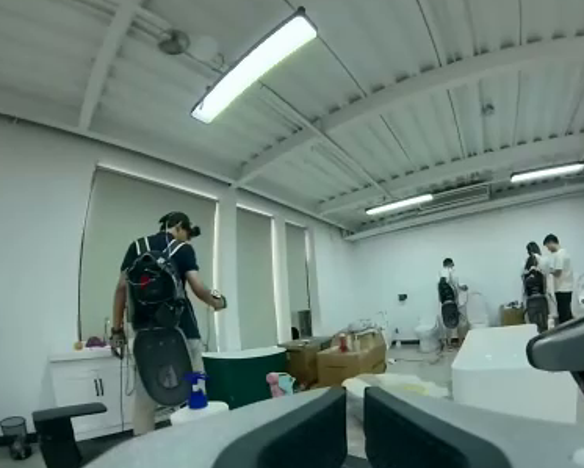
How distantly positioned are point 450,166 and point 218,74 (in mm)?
3167

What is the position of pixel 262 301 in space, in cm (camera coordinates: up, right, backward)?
(-101.2, -47.7, -357.4)

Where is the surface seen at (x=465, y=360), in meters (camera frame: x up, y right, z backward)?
(-0.828, 1.114, -1.125)

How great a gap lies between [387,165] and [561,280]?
325.7 centimetres

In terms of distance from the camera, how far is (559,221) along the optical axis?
2.595 metres

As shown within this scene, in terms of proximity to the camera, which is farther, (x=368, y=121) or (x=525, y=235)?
(x=525, y=235)

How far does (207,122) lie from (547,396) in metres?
3.124

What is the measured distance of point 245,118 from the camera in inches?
98.67

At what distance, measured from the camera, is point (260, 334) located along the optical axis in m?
3.378

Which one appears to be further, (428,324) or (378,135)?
(428,324)

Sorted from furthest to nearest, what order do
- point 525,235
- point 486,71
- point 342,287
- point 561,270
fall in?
point 342,287, point 525,235, point 561,270, point 486,71

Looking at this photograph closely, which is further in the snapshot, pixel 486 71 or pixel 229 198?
pixel 229 198

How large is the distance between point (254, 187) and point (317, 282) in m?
2.108

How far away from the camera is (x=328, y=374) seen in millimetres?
2484

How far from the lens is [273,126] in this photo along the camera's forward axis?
2633 mm

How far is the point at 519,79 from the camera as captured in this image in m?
1.469

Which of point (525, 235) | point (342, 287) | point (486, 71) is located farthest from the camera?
point (342, 287)

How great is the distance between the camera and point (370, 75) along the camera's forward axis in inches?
74.78

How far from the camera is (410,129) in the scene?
2.515 m

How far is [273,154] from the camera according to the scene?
291.5 centimetres

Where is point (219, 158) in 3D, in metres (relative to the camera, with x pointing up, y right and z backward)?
(0.992, -0.963, -3.189)

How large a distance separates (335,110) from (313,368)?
9.894 feet

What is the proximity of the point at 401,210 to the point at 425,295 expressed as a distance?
1824 millimetres
